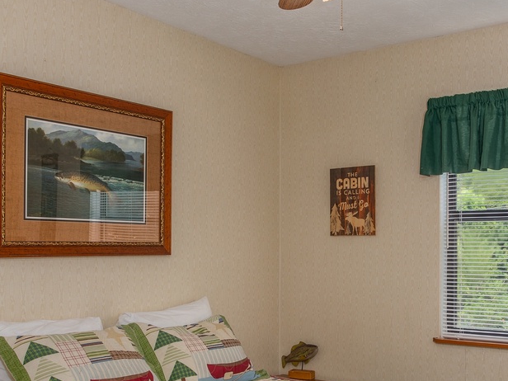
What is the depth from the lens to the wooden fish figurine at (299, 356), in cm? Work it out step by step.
Opposite edges: (285, 367), (311, 343)
Physical size parallel to the image plane ≈ 22.4 cm
Apparent size = sqrt((311 - 285)^2 + (367 - 343)^2) = 35 px
Focal length ≈ 670 px
Distance = focal length * physical size / apparent size = 670 * 22.4 / 35 = 428.8 cm
